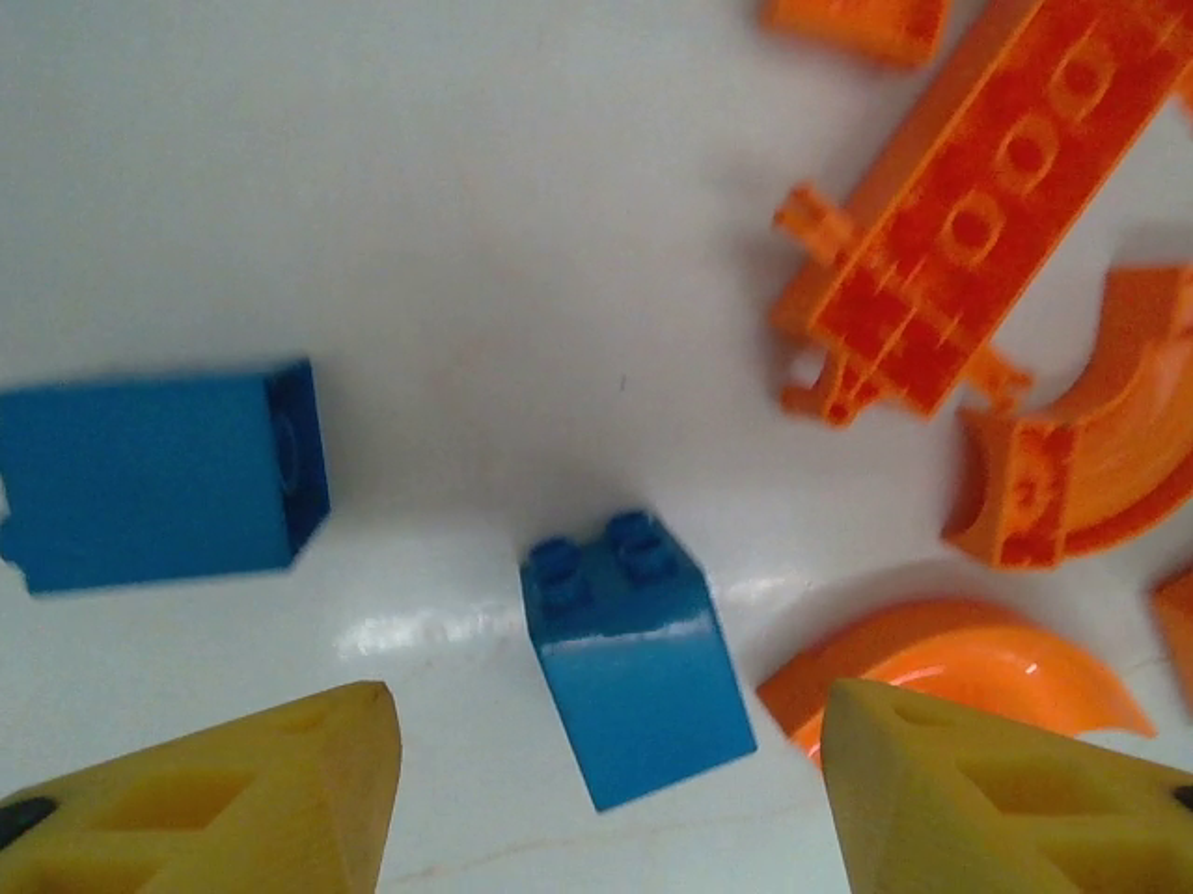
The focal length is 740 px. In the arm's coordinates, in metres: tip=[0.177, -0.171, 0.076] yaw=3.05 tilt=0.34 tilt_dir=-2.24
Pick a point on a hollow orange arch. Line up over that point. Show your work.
Hollow orange arch: pixel (1082, 457)
Spot straight below the gripper: (575, 628)
Offset right in the image ≈ 0.113 m
Offset up in the image ≈ 0.021 m
Image right, in the arm's axes = (cos(yaw), sin(yaw)) = (cos(3.05), sin(3.05)) = (-0.996, 0.091)
Image up, in the arm's axes = (-sin(yaw), cos(yaw)) = (-0.091, -0.996)
Move = offset right × image right + offset up × image up = 0.113 × (-0.996, 0.091) + 0.021 × (-0.091, -0.996) = (-0.114, -0.011) m
Goal = tip + move = (0.177, -0.171) + (-0.114, -0.011) = (0.063, -0.182) m
Length of the move = √((-0.114)² + (-0.011)²) = 0.115 m
Lined up already (within 0.02 m)? 0.115 ≥ 0.02, so no
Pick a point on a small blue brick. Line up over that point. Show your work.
Small blue brick: pixel (634, 652)
Spot straight below the gripper: (575, 628)
Offset right in the image ≈ 0.011 m
Offset up in the image ≈ -0.005 m
Image right, in the arm's axes = (cos(yaw), sin(yaw)) = (cos(3.05), sin(3.05)) = (-0.996, 0.091)
Image up, in the arm's axes = (-sin(yaw), cos(yaw)) = (-0.091, -0.996)
Move = offset right × image right + offset up × image up = 0.011 × (-0.996, 0.091) + (-0.005) × (-0.091, -0.996) = (-0.011, 0.006) m
Goal = tip + move = (0.177, -0.171) + (-0.011, 0.006) = (0.166, -0.165) m
Length of the move = √((-0.011)² + 0.006²) = 0.013 m
Lined up already (within 0.02 m)? 0.013 < 0.02, so yes
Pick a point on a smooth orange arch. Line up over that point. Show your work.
Smooth orange arch: pixel (951, 671)
Spot straight below the gripper: (575, 628)
Offset right in the image ≈ 0.085 m
Offset up in the image ≈ -0.024 m
Image right, in the arm's axes = (cos(yaw), sin(yaw)) = (cos(3.05), sin(3.05)) = (-0.996, 0.091)
Image up, in the arm's axes = (-sin(yaw), cos(yaw)) = (-0.091, -0.996)
Move = offset right × image right + offset up × image up = 0.085 × (-0.996, 0.091) + (-0.024) × (-0.091, -0.996) = (-0.082, 0.032) m
Goal = tip + move = (0.177, -0.171) + (-0.082, 0.032) = (0.095, -0.139) m
Length of the move = √((-0.082)² + 0.032²) = 0.088 m
Lined up already (within 0.02 m)? 0.088 ≥ 0.02, so no
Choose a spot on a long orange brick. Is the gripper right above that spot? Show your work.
Long orange brick: pixel (970, 224)
Spot straight below the gripper: (575, 628)
Offset right in the image ≈ 0.074 m
Offset up in the image ≈ 0.067 m
Image right, in the arm's axes = (cos(yaw), sin(yaw)) = (cos(3.05), sin(3.05)) = (-0.996, 0.091)
Image up, in the arm's axes = (-sin(yaw), cos(yaw)) = (-0.091, -0.996)
Move = offset right × image right + offset up × image up = 0.074 × (-0.996, 0.091) + 0.067 × (-0.091, -0.996) = (-0.080, -0.060) m
Goal = tip + move = (0.177, -0.171) + (-0.080, -0.060) = (0.097, -0.231) m
Length of the move = √((-0.080)² + (-0.060)²) = 0.100 m
Lined up (within 0.02 m)? 0.100 ≥ 0.02, so no
